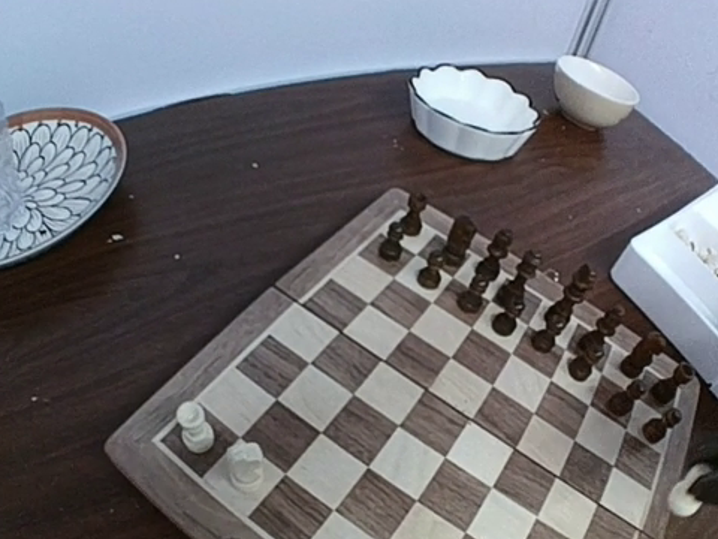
Question: Camera distance of pixel <118, 428>, in centimetres?
Answer: Maybe 23.6 centimeters.

Question: Camera distance of pixel <542, 421>, in centimetres?
Answer: Maybe 27.6 centimeters.

Question: Camera distance of pixel <467, 96>, in centimetres?
Answer: Maybe 55.2 centimeters.

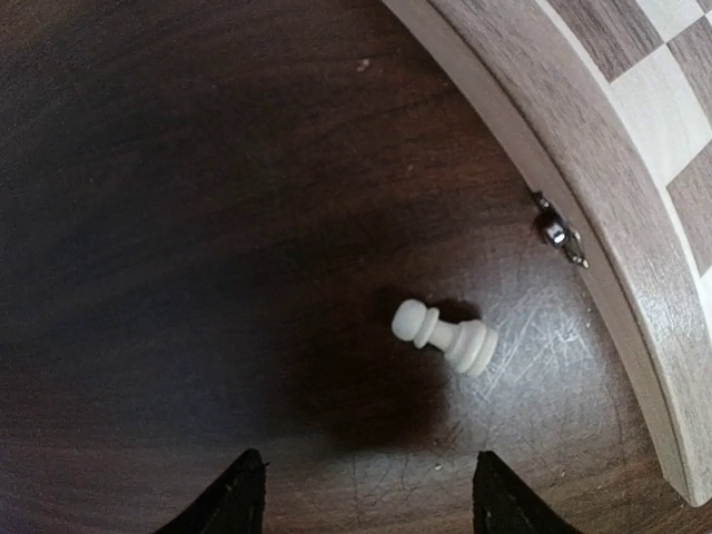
Question: Camera distance of pixel <231, 338>, in centimetres?
Answer: Maybe 10.8 centimeters.

Question: Camera distance of pixel <611, 253>, in centimetres?
Answer: Maybe 7.9 centimeters.

Question: Camera distance of pixel <288, 147>, in centimetres?
Answer: Maybe 9.8 centimeters.

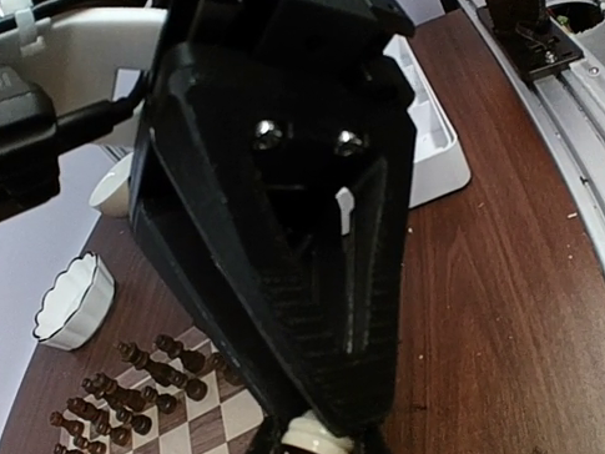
Question: Camera distance of pixel <322, 409>, in centimetres?
Answer: Maybe 7.8 centimeters.

Question: Camera distance of pixel <92, 443>, in centimetres?
Answer: Maybe 28.6 centimeters.

Question: Camera distance of pixel <404, 185>, in centimetres?
Answer: Maybe 10.3 centimeters.

